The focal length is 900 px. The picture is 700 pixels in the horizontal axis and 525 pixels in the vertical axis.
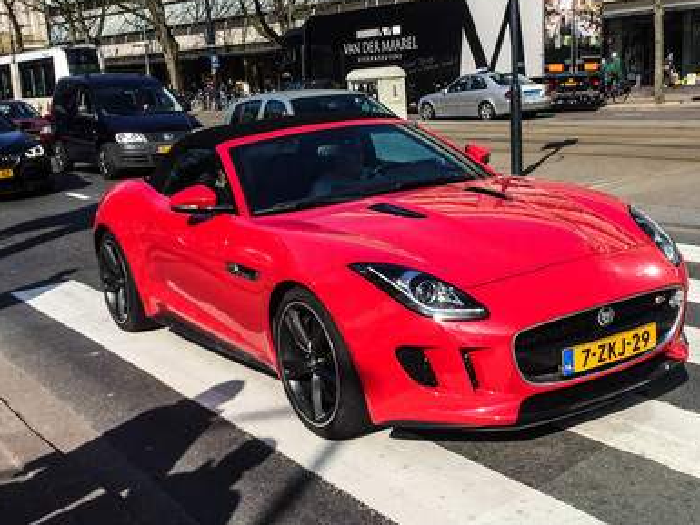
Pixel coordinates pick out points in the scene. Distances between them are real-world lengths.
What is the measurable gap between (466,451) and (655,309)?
1051mm

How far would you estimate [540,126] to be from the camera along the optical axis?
74.1 ft

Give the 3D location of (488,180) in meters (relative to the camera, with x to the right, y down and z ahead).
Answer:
(0.79, -0.46, 5.04)

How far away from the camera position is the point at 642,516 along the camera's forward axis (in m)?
3.26

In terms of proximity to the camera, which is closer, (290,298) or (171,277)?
(290,298)

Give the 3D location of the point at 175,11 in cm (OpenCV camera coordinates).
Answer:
(-1352, -1954, 7062)

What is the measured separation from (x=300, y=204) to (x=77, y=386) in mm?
1864

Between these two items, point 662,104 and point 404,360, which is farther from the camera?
point 662,104

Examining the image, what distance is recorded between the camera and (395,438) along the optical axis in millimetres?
4180

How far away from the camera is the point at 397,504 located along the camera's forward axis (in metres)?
3.54

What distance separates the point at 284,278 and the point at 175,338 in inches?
89.1

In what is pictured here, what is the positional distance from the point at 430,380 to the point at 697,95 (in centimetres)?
3261

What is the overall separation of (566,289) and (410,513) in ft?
3.56

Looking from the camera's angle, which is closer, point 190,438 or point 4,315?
point 190,438

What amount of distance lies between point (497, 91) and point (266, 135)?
2270 centimetres

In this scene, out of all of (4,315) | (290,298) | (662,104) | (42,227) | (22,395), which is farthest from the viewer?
(662,104)

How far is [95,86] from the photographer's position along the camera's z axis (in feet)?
55.6

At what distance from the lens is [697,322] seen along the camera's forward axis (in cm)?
556

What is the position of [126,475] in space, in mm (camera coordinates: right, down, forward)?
(-1000, 955, 4125)

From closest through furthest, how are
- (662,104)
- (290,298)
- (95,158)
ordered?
(290,298), (95,158), (662,104)

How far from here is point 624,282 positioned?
3763mm

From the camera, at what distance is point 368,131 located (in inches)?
204

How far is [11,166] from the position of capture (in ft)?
46.2
